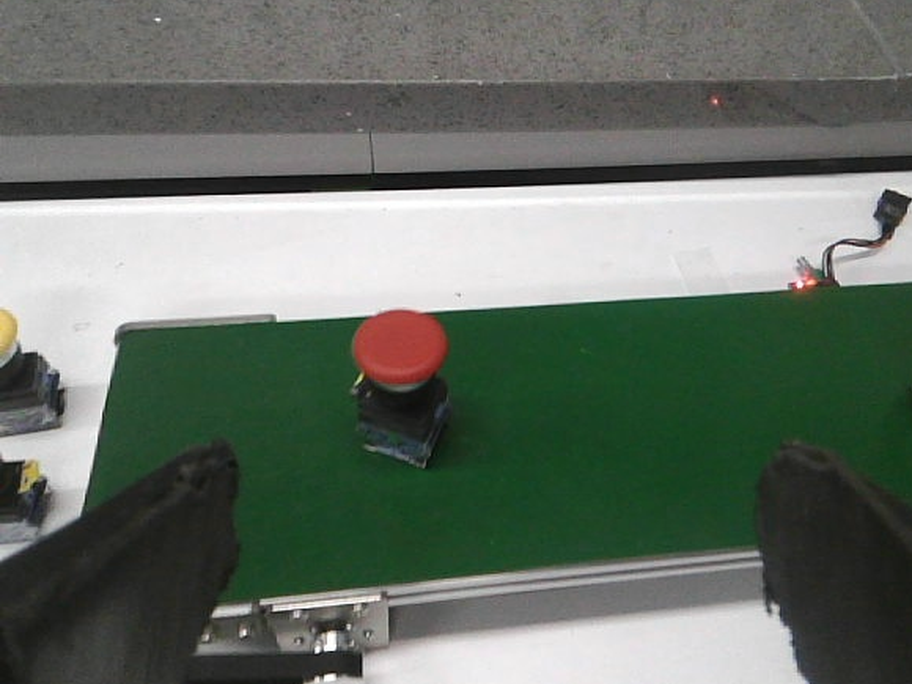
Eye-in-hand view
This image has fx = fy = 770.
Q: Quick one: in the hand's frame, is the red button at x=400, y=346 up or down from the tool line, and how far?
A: Shift 5 cm down.
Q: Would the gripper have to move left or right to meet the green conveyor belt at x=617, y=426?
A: Going by the photo, right.
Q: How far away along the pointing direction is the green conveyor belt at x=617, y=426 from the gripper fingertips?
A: About 25 cm, forward only.
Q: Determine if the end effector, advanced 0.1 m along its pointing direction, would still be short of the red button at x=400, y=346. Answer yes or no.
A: Yes.
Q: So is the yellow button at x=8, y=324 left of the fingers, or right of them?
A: Should be left.
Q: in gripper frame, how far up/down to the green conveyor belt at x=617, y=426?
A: It's 11 cm down in the gripper's frame.
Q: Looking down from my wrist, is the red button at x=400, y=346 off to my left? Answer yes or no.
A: Yes.
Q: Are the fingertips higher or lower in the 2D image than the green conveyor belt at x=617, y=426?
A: The fingertips are lower in the 2D image.
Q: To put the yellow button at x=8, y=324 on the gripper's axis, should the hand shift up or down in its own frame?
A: The gripper should go down.
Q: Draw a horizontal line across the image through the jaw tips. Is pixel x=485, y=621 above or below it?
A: In the image, pixel x=485, y=621 is below the jaw tips.
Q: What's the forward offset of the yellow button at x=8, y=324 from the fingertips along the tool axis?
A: Roughly 27 cm.
